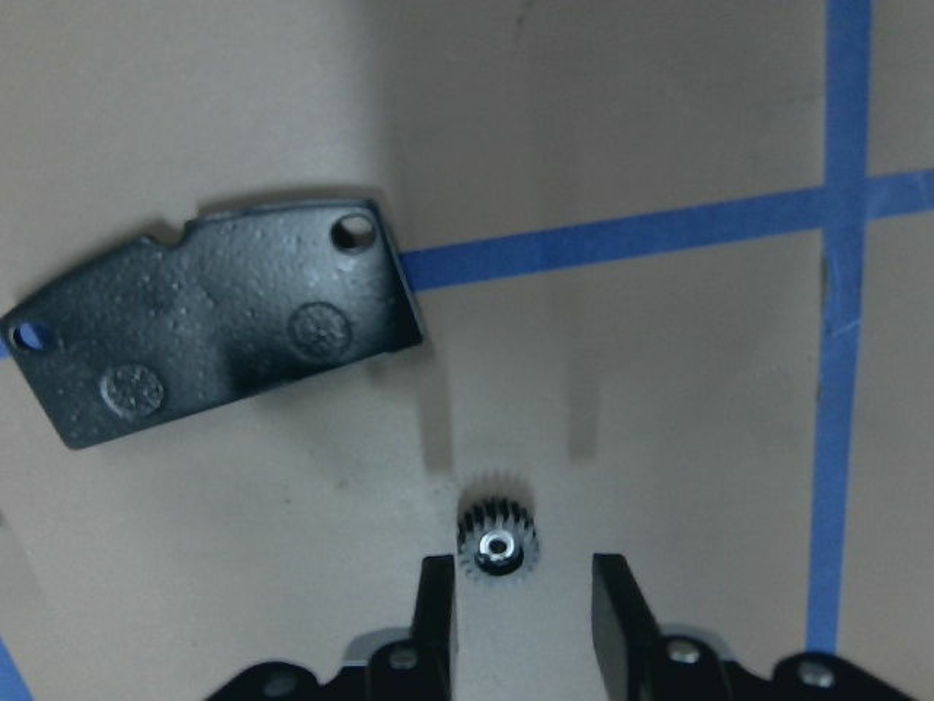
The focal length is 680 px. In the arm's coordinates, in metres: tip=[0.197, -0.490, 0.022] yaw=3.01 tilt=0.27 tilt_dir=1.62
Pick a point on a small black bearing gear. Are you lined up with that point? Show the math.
Small black bearing gear: pixel (496, 545)
Spot straight below the gripper: (511, 531)
Offset right in the image: about -0.003 m
Offset up in the image: about -0.005 m
Image right, in the arm's axes = (cos(yaw), sin(yaw)) = (cos(3.01), sin(3.01)) = (-0.991, 0.131)
Image up, in the arm's axes = (-sin(yaw), cos(yaw)) = (-0.131, -0.991)
Move = offset right * image right + offset up * image up = -0.003 * (-0.991, 0.131) + (-0.005) * (-0.131, -0.991) = (0.004, 0.005) m
Target = tip + move = (0.197, -0.490) + (0.004, 0.005) = (0.201, -0.485) m
Distance to move = sqrt(0.004^2 + 0.005^2) = 0.006 m
Lined up (within 0.02 m)? 0.006 < 0.02, so yes
